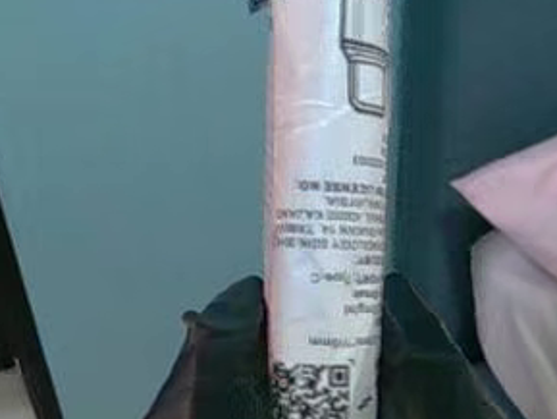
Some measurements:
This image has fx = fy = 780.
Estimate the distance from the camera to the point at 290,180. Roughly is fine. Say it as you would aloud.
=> Eight centimetres.
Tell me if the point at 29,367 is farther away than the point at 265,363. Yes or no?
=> Yes.
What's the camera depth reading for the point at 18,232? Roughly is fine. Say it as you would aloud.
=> Eighty centimetres.
